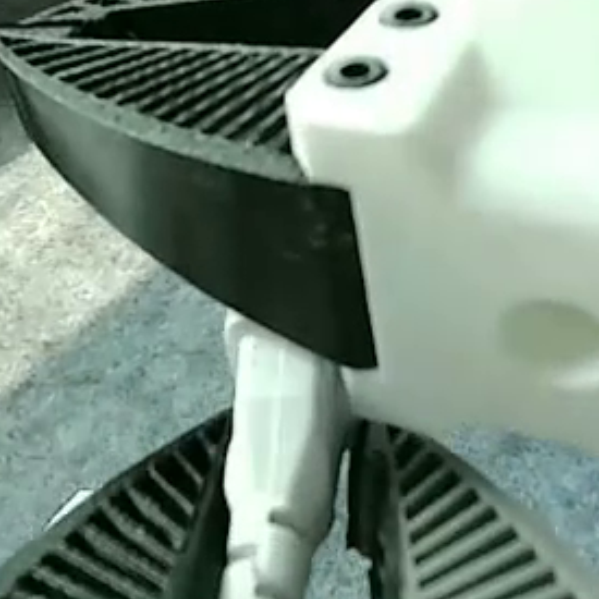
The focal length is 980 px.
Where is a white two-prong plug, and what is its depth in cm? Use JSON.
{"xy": [279, 486], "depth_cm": 10.8}
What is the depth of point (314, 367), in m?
0.11
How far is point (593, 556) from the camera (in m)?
0.31
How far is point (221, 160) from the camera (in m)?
0.10
